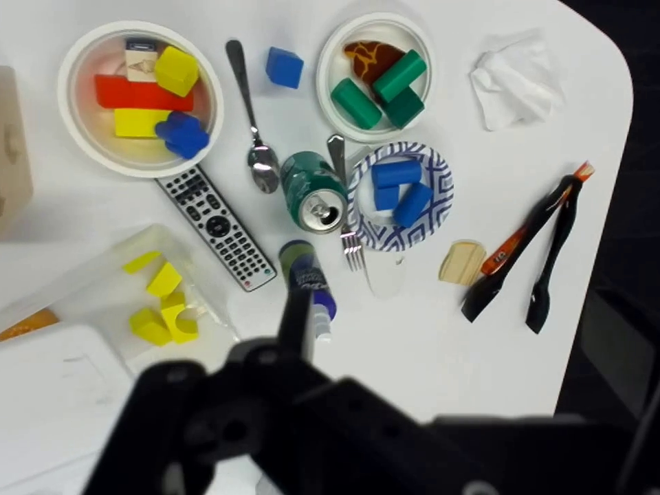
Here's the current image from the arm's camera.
To grasp the crumpled napkin at pixel column 516, row 81, the gripper must open about 4.2 in.
Checking the white bowl at pixel column 66, row 100 against the crumpled napkin at pixel column 516, row 81, the one with less depth is the white bowl.
The width of the blue block at pixel column 284, row 68 is 1.5 in.
Judging by eye, the blue block at pixel column 284, row 68 is 21.6 in from the camera.
